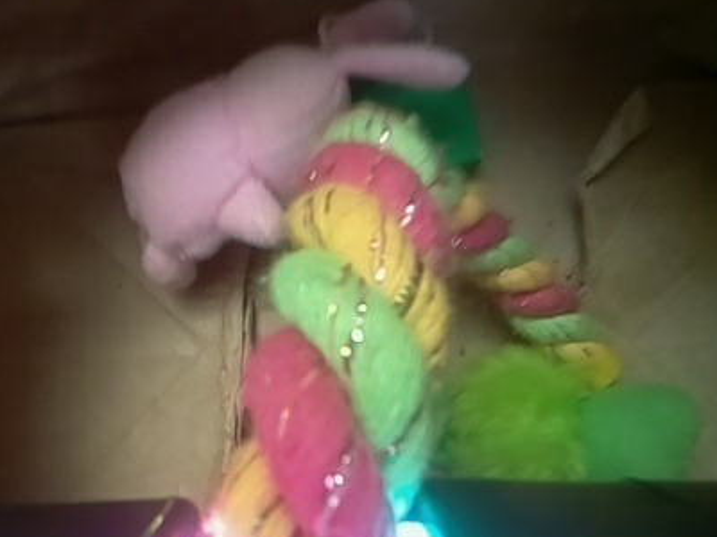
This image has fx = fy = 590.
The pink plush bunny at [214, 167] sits 14.9 cm from the camera.
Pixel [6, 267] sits 19.0 cm from the camera.
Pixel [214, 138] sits 14.9 cm from the camera.
